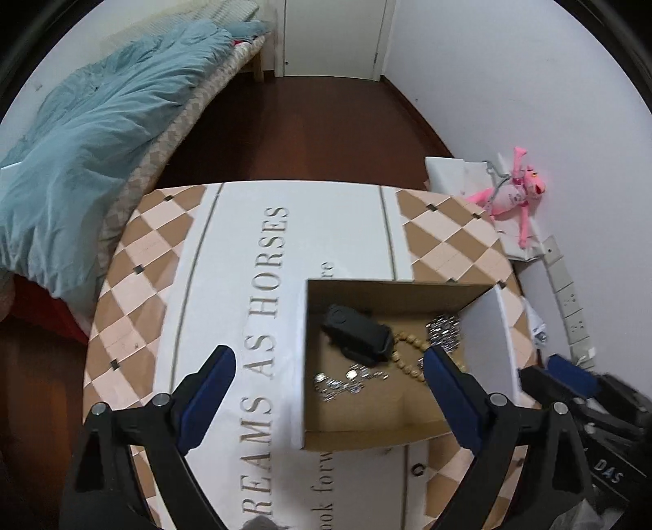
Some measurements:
Question: So how far away from us is the surface at 350,131 in this picture?
(1) 0.47 meters
(2) 1.21 meters
(3) 0.75 meters
(4) 1.93 meters
Answer: (2)

Question: how far away is the surface at 267,200 from the camera in this shot
(1) 0.31 meters
(2) 0.46 meters
Answer: (1)

Question: Is it the surface at 254,107 or the surface at 222,207 that's farther from the camera?
(1) the surface at 222,207
(2) the surface at 254,107
Answer: (2)

Question: Does the surface at 461,336 sit beyond the 0.5 meters mark from the camera?
(1) Yes
(2) No
Answer: (2)

Question: What distance is the surface at 306,62 from the camera at?
(1) 1.07 meters
(2) 3.19 meters
(3) 1.54 meters
(4) 2.22 meters
Answer: (3)

Question: What depth would a depth sensor at the camera report for the surface at 449,152?
(1) 2.65 meters
(2) 1.70 meters
(3) 1.09 meters
Answer: (3)

Question: Now find how far the surface at 222,207 is from the surface at 254,107.
(1) 1.46 meters
(2) 0.42 meters
(3) 0.22 meters
(4) 0.78 meters
Answer: (1)

